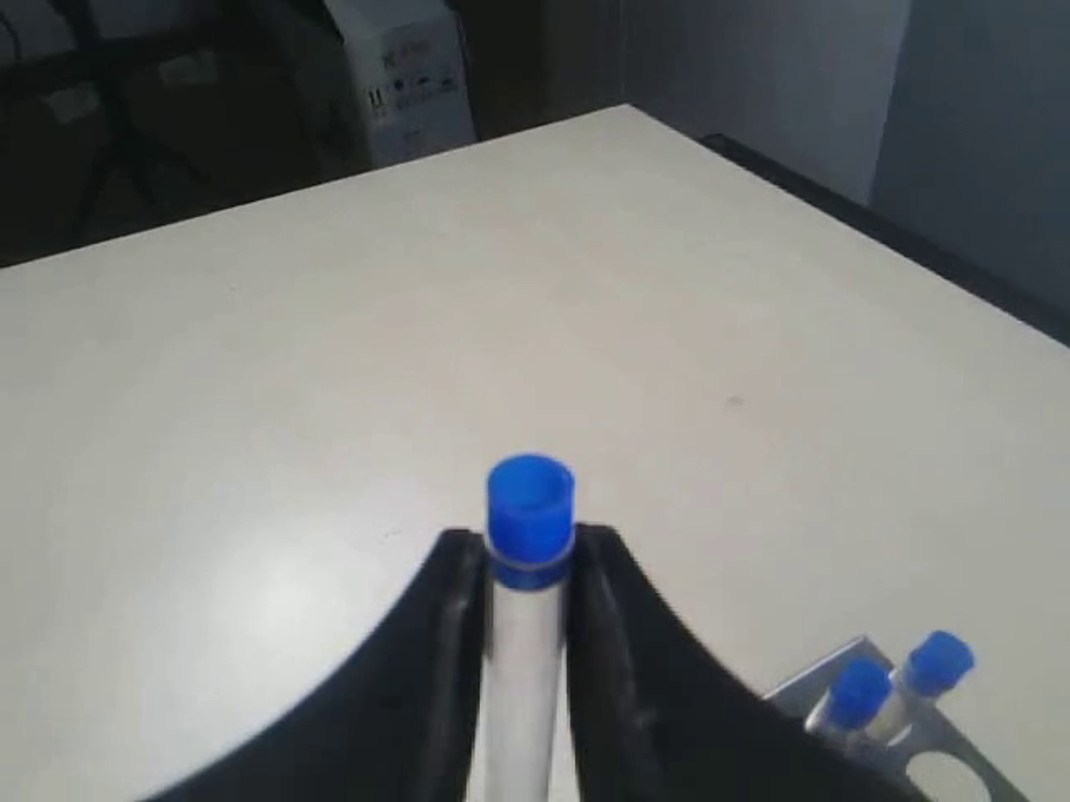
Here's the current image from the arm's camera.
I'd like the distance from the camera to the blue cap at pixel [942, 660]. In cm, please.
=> 21.3
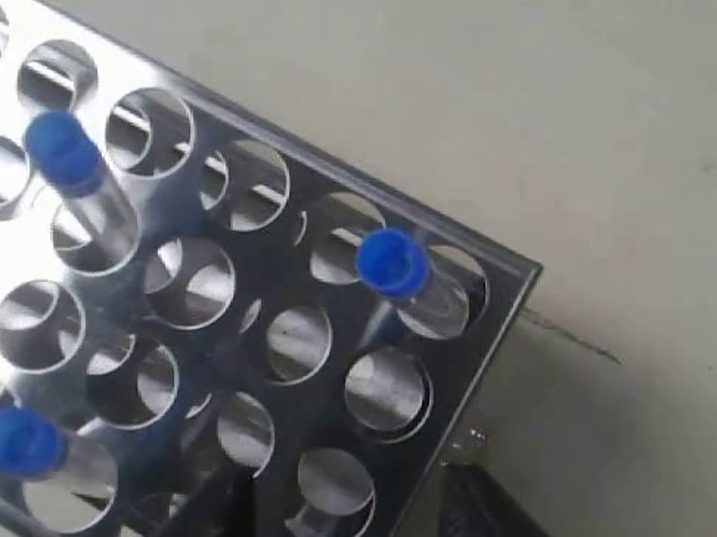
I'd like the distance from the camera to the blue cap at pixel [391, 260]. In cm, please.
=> 13.2
